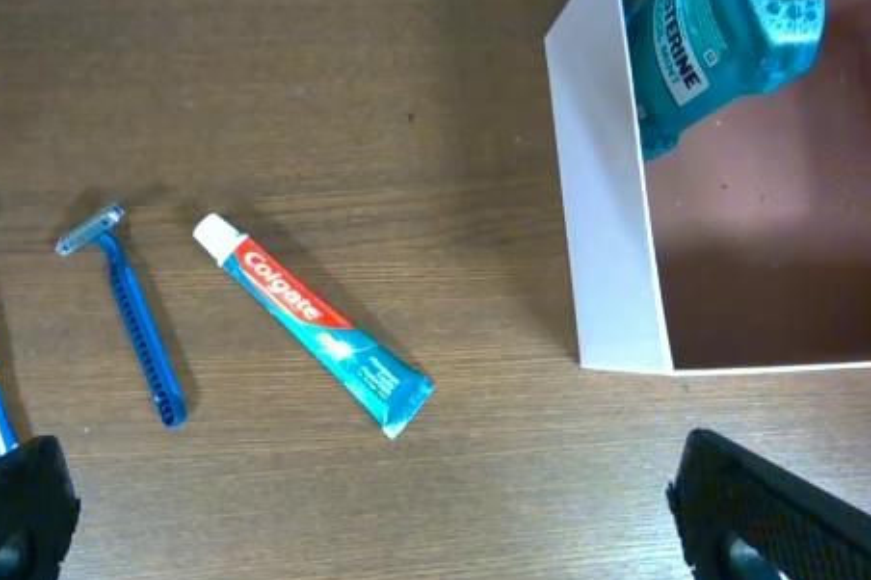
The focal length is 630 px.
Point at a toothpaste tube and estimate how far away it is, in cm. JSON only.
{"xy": [384, 382], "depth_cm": 31.5}
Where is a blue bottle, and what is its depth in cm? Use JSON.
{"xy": [727, 24], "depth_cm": 23.5}
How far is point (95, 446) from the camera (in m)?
0.313
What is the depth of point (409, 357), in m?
0.329
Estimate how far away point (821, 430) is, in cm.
33.3
